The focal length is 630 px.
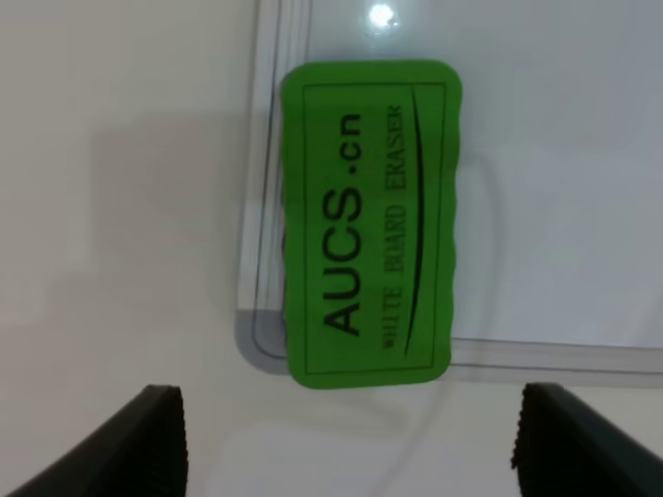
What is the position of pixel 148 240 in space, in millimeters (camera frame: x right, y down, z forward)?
(-64, -2, 222)

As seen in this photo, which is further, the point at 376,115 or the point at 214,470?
the point at 214,470

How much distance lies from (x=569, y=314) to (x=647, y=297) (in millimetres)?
31

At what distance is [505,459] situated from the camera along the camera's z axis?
26.0cm

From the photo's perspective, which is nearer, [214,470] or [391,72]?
[391,72]

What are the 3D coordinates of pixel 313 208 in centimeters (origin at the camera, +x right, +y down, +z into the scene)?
(-0.5, -1.2, 19.9)

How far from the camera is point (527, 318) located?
0.242m

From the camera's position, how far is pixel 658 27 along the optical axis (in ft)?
0.709

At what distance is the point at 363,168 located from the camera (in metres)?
0.198

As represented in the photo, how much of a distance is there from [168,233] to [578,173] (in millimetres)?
148

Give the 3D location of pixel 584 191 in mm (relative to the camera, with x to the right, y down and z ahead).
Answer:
(92, -20, 230)

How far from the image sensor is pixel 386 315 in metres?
0.210

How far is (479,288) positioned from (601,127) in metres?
0.071

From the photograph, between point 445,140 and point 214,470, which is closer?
point 445,140

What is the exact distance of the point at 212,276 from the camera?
22.7 cm

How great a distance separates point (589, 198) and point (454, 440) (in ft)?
0.355

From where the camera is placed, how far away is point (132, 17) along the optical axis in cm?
20.2

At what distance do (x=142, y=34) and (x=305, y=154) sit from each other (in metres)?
0.066

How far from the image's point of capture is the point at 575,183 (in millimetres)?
229

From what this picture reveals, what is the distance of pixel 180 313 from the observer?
23.0 centimetres

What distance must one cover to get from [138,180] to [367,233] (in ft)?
0.264
